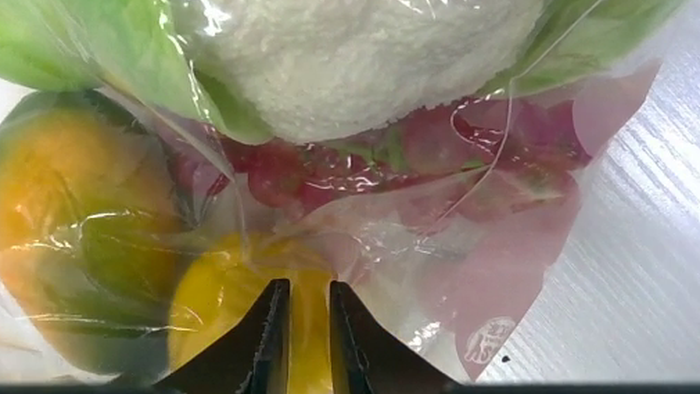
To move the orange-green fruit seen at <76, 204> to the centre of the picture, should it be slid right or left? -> right
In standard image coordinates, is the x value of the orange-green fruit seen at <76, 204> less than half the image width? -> yes
